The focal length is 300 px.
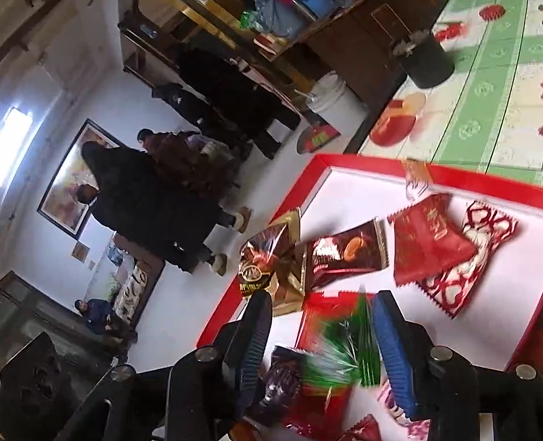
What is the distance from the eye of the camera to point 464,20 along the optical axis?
0.298 metres

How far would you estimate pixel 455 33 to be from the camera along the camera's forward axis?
0.301 metres

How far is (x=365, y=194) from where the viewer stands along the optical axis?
10.54 inches

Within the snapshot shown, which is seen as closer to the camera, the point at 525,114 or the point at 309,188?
the point at 525,114

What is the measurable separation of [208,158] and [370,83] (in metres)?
2.005

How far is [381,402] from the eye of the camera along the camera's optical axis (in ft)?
0.499

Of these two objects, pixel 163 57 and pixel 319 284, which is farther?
pixel 163 57

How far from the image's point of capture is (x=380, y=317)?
3.85 inches

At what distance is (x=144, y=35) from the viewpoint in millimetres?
2928

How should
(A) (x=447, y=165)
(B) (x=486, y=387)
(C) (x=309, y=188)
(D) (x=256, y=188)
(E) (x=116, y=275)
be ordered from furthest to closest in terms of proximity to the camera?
(E) (x=116, y=275) > (D) (x=256, y=188) > (C) (x=309, y=188) > (A) (x=447, y=165) > (B) (x=486, y=387)

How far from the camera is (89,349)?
3416 millimetres

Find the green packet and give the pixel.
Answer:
[345, 347]

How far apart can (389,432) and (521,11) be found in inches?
18.59

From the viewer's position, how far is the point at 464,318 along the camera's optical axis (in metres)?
0.141

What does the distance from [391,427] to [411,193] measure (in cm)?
16.1

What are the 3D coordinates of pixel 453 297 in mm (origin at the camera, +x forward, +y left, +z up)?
(145, -104, -46)

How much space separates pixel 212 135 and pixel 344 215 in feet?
9.872

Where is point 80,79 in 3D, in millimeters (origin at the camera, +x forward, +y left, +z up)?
(3668, 3162, 2189)
